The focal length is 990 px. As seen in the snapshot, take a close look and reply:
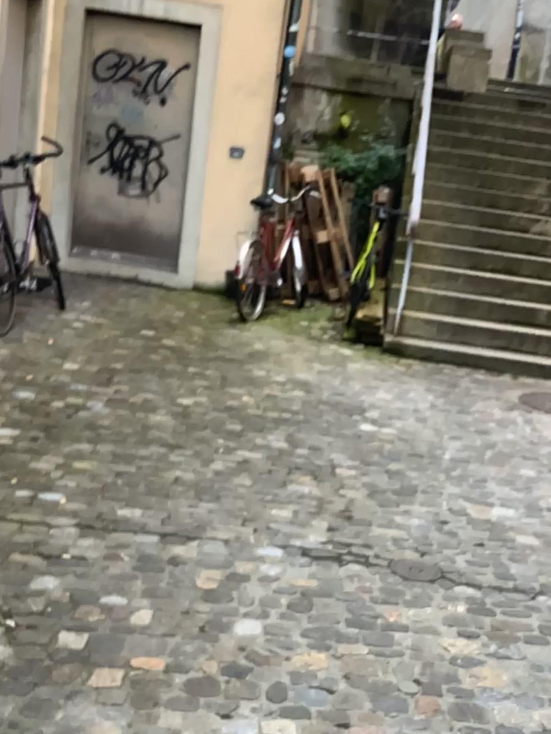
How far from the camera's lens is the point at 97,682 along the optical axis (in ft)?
8.59

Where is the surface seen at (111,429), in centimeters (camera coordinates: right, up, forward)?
(-75, -29, 455)

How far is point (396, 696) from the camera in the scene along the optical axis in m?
2.69

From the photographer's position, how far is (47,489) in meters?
3.83

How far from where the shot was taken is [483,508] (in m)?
4.13

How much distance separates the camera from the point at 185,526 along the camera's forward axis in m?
3.64

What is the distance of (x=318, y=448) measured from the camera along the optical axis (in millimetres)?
4657

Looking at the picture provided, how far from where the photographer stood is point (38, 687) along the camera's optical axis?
101 inches

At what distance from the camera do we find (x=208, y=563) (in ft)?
11.0

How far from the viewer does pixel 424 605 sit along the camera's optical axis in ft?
10.6

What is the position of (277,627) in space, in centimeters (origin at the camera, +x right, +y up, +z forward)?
(0, -80, 300)

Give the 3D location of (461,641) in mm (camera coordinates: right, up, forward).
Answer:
(578, -857, 3017)
